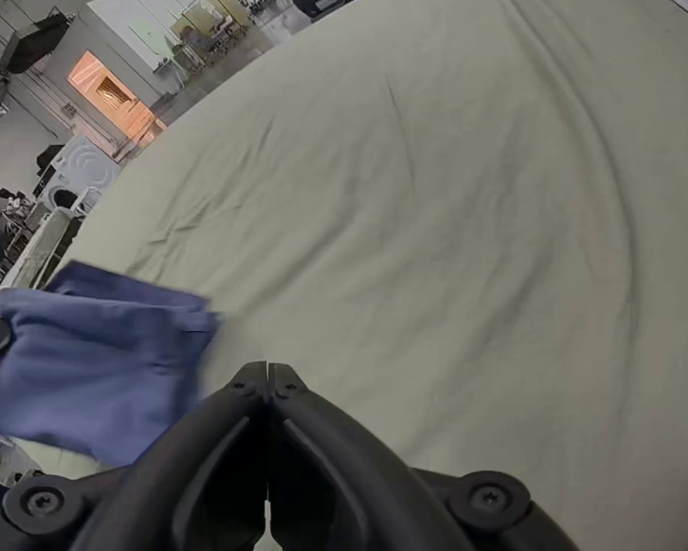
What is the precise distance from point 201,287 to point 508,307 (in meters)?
0.274

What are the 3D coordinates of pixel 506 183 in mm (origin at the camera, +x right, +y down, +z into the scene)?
(114, -57, 203)

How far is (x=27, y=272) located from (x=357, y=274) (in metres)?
2.111

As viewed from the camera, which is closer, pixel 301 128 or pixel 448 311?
pixel 448 311

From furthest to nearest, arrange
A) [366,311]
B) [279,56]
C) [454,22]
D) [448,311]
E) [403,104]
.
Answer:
[279,56], [454,22], [403,104], [366,311], [448,311]

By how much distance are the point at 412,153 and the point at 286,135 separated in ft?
0.695

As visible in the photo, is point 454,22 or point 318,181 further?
point 454,22

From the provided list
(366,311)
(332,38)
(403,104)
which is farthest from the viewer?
(332,38)

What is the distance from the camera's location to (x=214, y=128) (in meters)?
0.627

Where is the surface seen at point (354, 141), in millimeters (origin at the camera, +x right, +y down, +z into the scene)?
(15, -135, 315)

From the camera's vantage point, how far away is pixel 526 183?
0.195 m

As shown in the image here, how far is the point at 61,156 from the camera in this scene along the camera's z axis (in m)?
1.904

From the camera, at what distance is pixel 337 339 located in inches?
8.16

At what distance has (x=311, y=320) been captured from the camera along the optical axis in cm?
22.4

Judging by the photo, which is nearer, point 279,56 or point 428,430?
point 428,430

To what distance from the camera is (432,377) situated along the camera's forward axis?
0.553 ft

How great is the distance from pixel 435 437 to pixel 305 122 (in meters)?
0.385

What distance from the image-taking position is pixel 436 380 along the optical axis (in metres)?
0.167

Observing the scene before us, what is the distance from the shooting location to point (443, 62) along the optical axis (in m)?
0.313

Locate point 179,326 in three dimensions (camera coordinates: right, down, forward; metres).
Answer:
(-0.132, 0.045, 0.242)

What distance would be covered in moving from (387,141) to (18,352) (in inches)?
15.13

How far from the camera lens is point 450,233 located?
0.208m

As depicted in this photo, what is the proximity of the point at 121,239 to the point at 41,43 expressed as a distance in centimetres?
769.2
